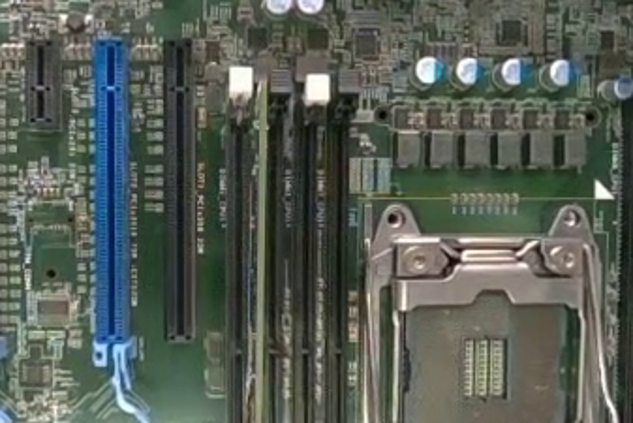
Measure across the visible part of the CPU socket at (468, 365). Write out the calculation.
Real size ≈ 7.6 cm
Edge pixels: (367, 368), (606, 362)
Size in the image = √((606 - 367)² + (368 - 362)²) = 239 px
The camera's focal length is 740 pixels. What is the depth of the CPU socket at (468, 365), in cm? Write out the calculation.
Distance = focal length × real size / size in the image = 740 × 7.6 / 239 = 23.5 cm
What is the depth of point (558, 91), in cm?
23.1
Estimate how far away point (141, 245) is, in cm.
22.9
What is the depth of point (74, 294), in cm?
22.9
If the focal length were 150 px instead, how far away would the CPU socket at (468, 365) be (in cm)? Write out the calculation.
Distance = focal length × real size / size in the image = 150 × 7.6 / 239 = 4.8 cm
